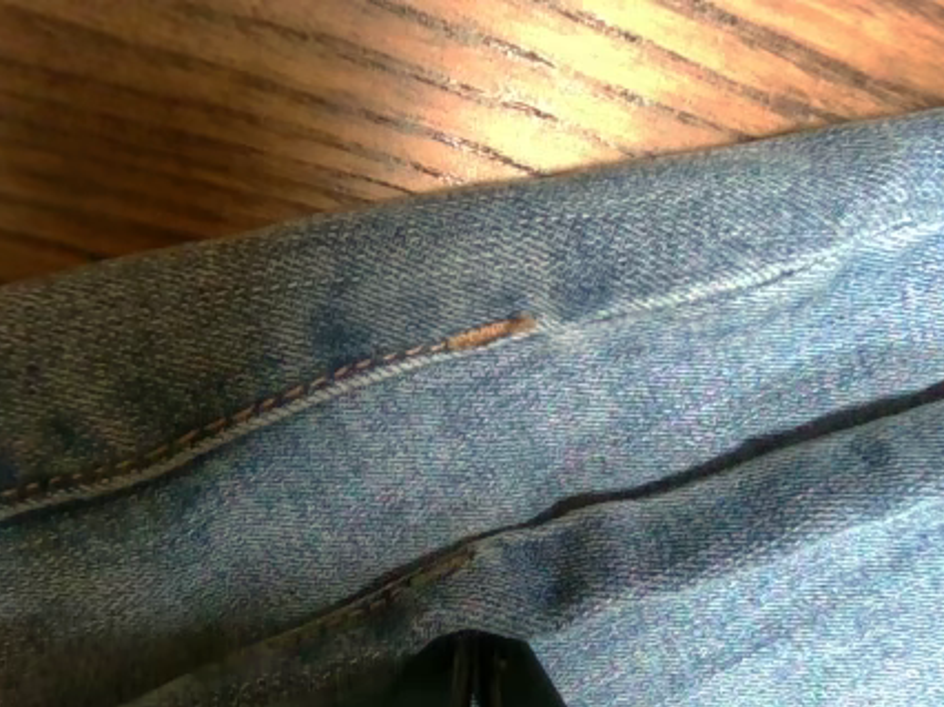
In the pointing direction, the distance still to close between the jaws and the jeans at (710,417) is 0.018 meters.
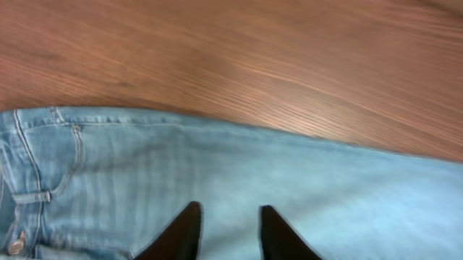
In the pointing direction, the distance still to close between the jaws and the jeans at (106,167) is 0.203 meters.
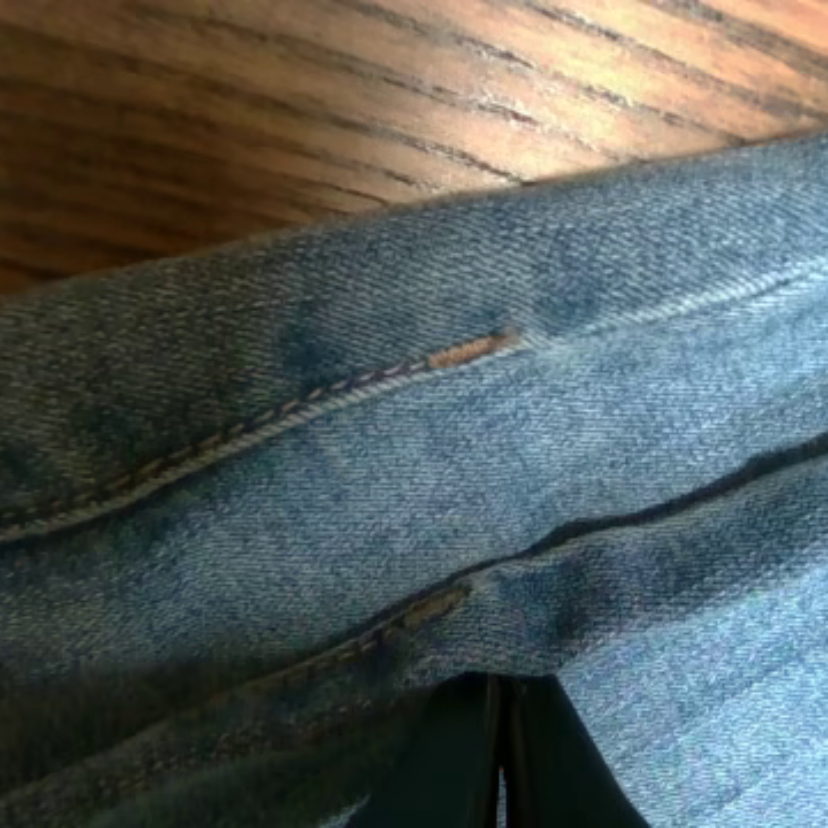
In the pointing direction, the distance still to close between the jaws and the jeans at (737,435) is 0.013 meters.
